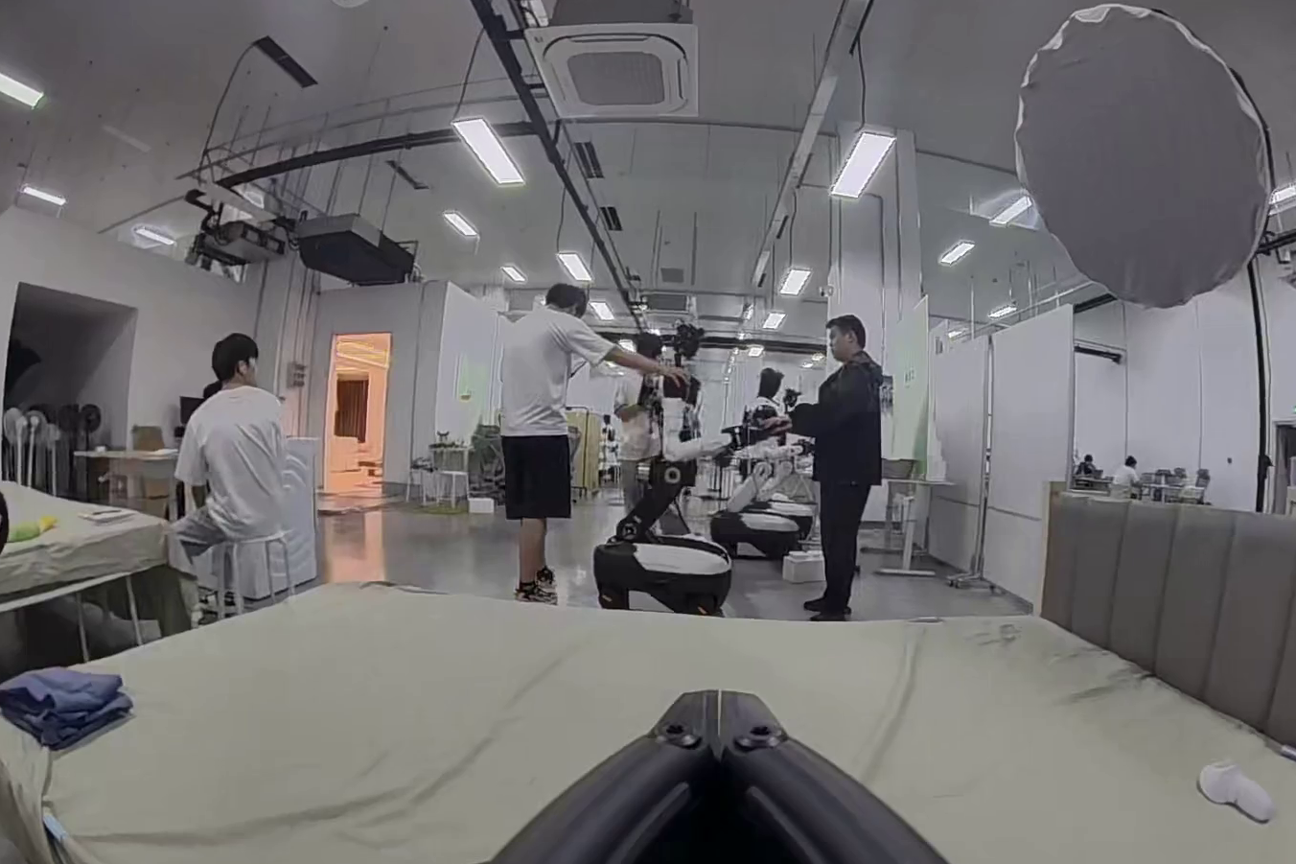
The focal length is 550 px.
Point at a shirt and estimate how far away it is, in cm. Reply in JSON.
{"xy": [543, 343], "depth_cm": 257.2}
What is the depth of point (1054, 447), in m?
2.705
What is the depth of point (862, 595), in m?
3.437
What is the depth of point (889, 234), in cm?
637.2
